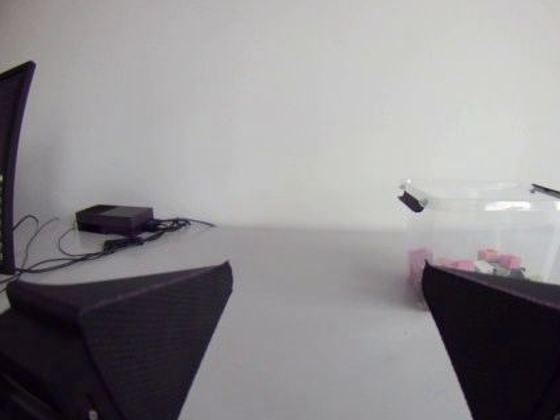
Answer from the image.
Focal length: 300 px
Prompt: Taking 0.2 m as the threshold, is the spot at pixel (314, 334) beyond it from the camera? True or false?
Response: True.

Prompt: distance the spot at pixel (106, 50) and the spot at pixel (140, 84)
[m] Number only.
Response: 0.227

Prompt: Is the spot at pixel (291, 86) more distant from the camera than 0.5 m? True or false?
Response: True.

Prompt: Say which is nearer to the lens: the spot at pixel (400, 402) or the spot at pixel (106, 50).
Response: spot at pixel (400, 402)

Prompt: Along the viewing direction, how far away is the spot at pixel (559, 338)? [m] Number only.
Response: 0.034

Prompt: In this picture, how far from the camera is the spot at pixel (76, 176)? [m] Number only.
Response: 0.930

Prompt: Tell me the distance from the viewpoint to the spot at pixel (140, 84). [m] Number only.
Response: 0.807

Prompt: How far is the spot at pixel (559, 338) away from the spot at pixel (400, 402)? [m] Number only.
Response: 0.277

